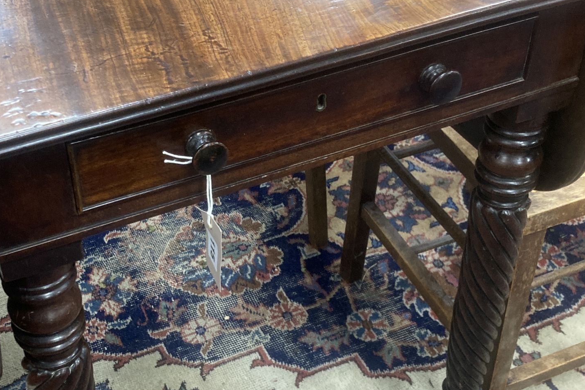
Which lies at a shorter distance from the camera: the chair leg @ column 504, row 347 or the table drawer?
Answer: table drawer
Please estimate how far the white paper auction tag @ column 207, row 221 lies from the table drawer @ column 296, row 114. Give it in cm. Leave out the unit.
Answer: 13.0
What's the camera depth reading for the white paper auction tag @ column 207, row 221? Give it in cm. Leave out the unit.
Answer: 104.4
